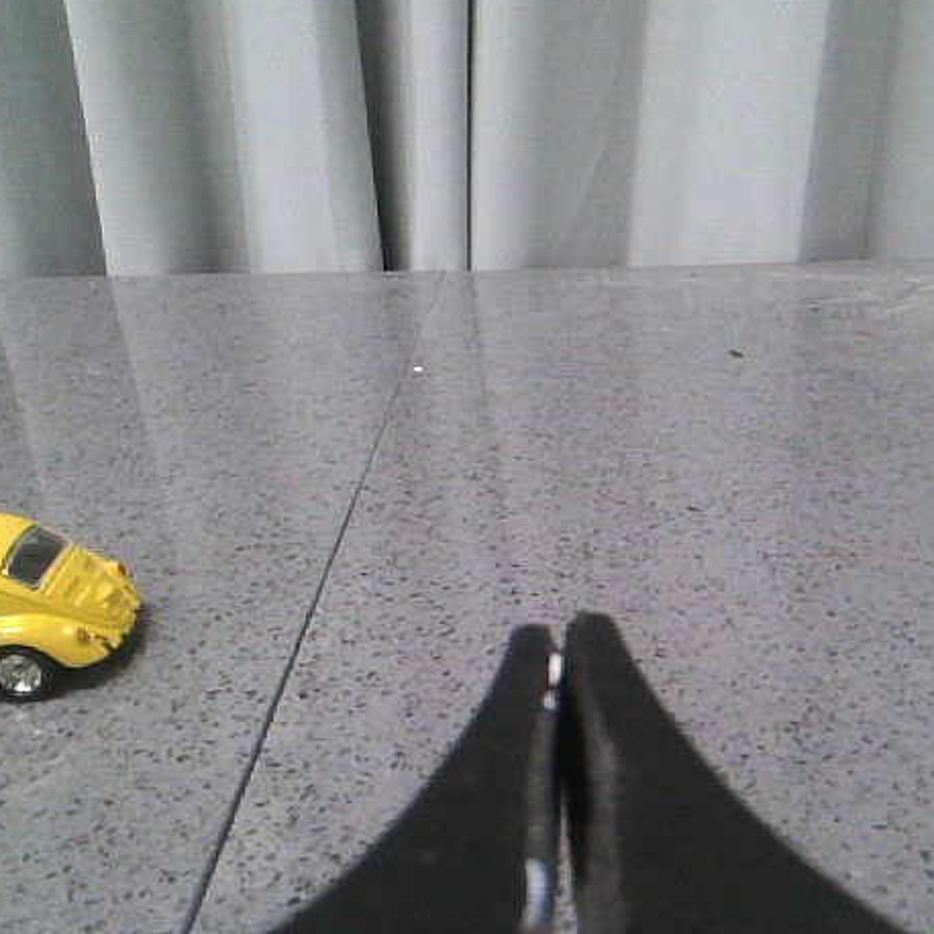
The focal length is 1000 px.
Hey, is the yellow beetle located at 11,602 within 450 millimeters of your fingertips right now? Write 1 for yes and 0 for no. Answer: 1
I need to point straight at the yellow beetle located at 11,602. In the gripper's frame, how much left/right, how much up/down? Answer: 144 millimeters left / 65 millimeters down
